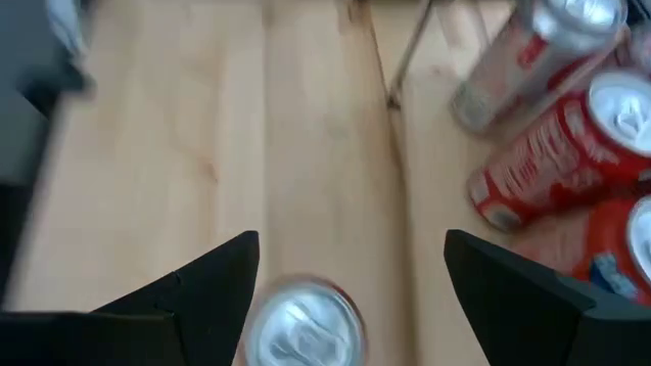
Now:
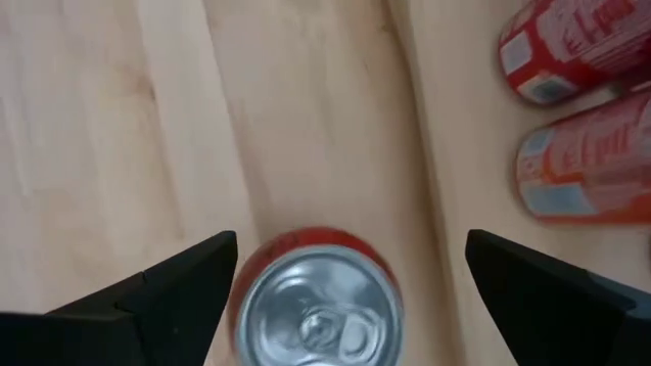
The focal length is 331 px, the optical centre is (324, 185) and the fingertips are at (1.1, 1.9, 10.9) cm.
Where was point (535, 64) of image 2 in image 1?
[491, 199]
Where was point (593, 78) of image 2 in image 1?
[528, 212]
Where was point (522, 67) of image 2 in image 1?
[484, 201]
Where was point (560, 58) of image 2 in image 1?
[506, 196]
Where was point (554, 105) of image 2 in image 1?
[510, 231]
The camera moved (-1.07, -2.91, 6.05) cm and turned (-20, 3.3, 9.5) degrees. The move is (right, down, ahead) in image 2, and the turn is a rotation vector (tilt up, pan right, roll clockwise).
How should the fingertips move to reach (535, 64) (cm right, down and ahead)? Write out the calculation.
In image 1: (491, 199)
Lens distortion: small
With the camera's turn undone = (491, 199) rotated by (20, -3.3, -9.5) degrees = (467, 54)
Shift in x = 467 - 535 = -68 px
Pixels from centre = 467 - 324 = 143 px
Depth = (focal length · move right - pixels from centre · move ahead) / shift = (331 · (-1.07) - 143 · 6.05) / (-68) = (-354.17 - 865.15) / (-68) = -1219.32 / (-68) = 17.9 cm
Right of the camera = (x - centre x) · depth / focal length = (535 - 324) · 17.9 / 331 = 11.4 cm
Down from the camera = (y - centre y) · depth / focal length = (64 - 185) · 17.9 / 331 = -6.5 cm
Offset = (right, down, depth) - fingertips = (11.4, -6.5, 17.9) - (1.1, 1.9, 10.9) = (10.3, -8.4, 7.0) cm
Between the fingers? no
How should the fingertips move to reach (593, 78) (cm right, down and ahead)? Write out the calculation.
In image 1: (528, 212)
Lens distortion: small
With the camera's turn undone = (528, 212) rotated by (20, -3.3, -9.5) degrees = (504, 62)
Shift in x = 504 - 593 = -89 px
Pixels from centre = 504 - 324 = 180 px
Depth = (focal length · move right - pixels from centre · move ahead) / shift = (331 · (-1.07) - 180 · 6.05) / (-89) = (-354.17 - 1089) / (-89) = -1443.17 / (-89) = 16.2 cm
Right of the camera = (x - centre x) · depth / focal length = (593 - 324) · 16.2 / 331 = 13.2 cm
Down from the camera = (y - centre y) · depth / focal length = (78 - 185) · 16.2 / 331 = -5.2 cm
Offset = (right, down, depth) - fingertips = (13.2, -5.2, 16.2) - (1.1, 1.9, 10.9) = (12.1, -7.1, 5.3) cm
Between the fingers? no
